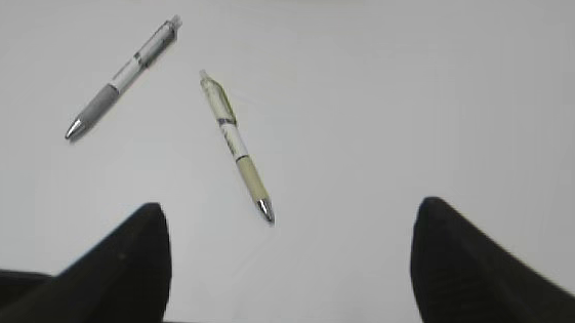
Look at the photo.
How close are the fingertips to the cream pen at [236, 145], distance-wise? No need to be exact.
Something like 11 in.

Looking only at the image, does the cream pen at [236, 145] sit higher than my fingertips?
Yes.

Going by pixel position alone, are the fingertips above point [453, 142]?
No.

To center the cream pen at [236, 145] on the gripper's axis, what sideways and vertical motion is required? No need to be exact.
Shift 2 in to the left and 4 in down.

